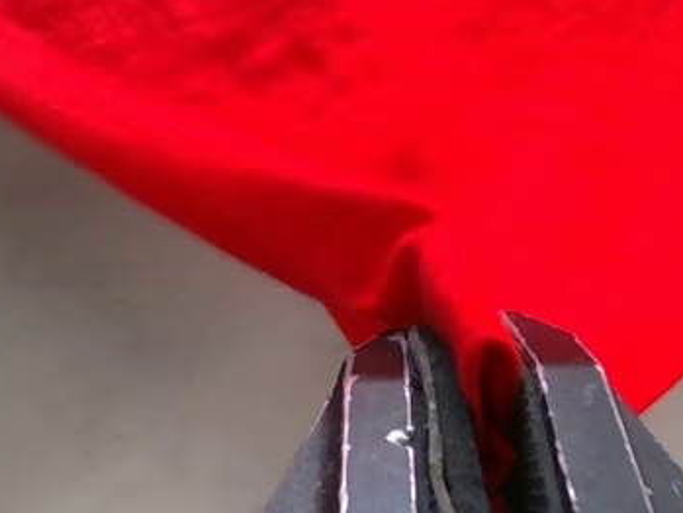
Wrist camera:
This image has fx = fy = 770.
**Question:** Of the surface at column 278, row 502 and the surface at column 519, row 73, which sits deeper in the scene?
1: the surface at column 519, row 73 2: the surface at column 278, row 502
**Answer:** 1

**Question:** does the surface at column 531, row 392 sit further than 2 inches away from the lens
1: Yes 2: No
**Answer:** 1

**Question:** Along the optical axis, what's the offset from the surface at column 574, row 378 to the surface at column 400, row 151?
1: 0.8 inches 2: 1.5 inches 3: 2.8 inches
**Answer:** 3

**Question:** Tell me how far into the scene the surface at column 423, row 298 sits, measured from the camera.
1: 1.2 inches 2: 3.7 inches 3: 2.1 inches 4: 6.4 inches
**Answer:** 2

**Question:** How far away from the viewer does the surface at column 482, row 335 sit?
1: 12.5 inches 2: 6.2 inches 3: 1.5 inches 4: 3.1 inches
**Answer:** 4

**Question:** Estimate how far the surface at column 531, row 392 lies from the surface at column 423, row 298 in the physical scene.
1: 4.4 inches 2: 9.1 inches 3: 2.1 inches 4: 1.0 inches
**Answer:** 4

